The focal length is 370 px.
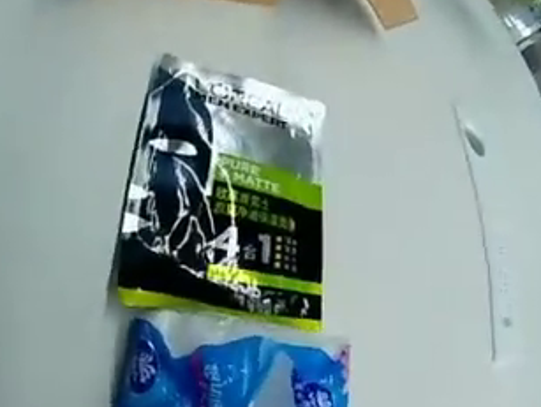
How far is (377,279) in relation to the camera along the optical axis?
245 millimetres

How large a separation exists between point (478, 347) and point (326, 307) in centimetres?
18.7

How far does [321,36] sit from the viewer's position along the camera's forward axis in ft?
1.048

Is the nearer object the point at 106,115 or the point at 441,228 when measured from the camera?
the point at 106,115

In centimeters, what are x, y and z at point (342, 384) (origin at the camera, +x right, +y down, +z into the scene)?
(3.4, 7.8, 14.8)

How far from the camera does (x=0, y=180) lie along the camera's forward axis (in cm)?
15.1

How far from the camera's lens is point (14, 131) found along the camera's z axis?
16.3 centimetres

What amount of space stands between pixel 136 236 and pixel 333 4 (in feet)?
1.080

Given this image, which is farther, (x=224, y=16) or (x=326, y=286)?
(x=224, y=16)

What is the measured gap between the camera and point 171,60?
0.224 meters

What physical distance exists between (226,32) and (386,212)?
0.588 ft

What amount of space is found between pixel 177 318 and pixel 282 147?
128 mm

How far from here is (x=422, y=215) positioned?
0.295 metres

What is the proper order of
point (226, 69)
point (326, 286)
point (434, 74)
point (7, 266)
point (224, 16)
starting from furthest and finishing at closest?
point (434, 74) > point (224, 16) > point (226, 69) > point (326, 286) > point (7, 266)

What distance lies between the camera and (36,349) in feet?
0.436

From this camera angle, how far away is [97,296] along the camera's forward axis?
15.6 cm

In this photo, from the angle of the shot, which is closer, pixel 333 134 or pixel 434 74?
pixel 333 134

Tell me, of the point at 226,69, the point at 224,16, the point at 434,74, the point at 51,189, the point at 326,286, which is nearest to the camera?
the point at 51,189

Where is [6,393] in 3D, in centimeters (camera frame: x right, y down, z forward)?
(-11.6, 8.1, 11.8)

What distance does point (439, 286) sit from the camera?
0.916 ft

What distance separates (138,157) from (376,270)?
16.9 centimetres

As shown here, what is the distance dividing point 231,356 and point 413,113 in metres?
0.307

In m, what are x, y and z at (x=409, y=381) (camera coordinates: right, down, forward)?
(0.104, 0.121, 0.232)
